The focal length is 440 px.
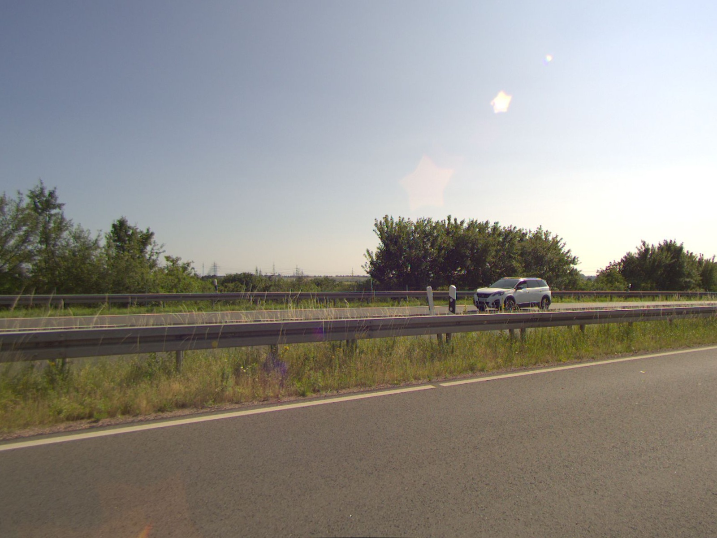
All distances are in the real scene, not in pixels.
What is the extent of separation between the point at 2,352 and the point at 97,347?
85 centimetres

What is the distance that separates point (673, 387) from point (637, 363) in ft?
5.27

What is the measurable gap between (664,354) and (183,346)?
8.48 meters

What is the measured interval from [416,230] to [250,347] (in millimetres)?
25201

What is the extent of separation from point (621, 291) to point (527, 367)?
33.7 meters

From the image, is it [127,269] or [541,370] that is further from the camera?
[127,269]

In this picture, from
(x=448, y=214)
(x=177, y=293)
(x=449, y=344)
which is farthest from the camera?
(x=448, y=214)

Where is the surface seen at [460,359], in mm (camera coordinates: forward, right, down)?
(7336, 1703, 1451)

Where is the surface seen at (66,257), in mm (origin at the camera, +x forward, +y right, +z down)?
(19594, -12783, -492)

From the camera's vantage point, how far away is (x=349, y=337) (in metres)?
6.75

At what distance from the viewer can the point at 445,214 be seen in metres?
32.1

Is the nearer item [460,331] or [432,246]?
[460,331]

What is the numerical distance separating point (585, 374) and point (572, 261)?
115 feet

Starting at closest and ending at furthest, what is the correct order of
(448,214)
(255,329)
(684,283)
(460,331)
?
(255,329) < (460,331) < (448,214) < (684,283)

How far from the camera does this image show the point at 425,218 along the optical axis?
29.6m

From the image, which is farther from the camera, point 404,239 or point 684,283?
point 684,283

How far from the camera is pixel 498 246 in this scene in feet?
111

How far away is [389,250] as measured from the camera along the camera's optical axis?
2847 centimetres

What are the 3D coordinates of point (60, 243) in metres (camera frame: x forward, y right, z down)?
(19.90, -13.28, -1.09)

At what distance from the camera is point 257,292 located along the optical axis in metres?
20.4

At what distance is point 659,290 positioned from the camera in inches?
1467

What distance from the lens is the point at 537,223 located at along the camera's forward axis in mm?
38466

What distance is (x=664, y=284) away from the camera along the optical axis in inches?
1759
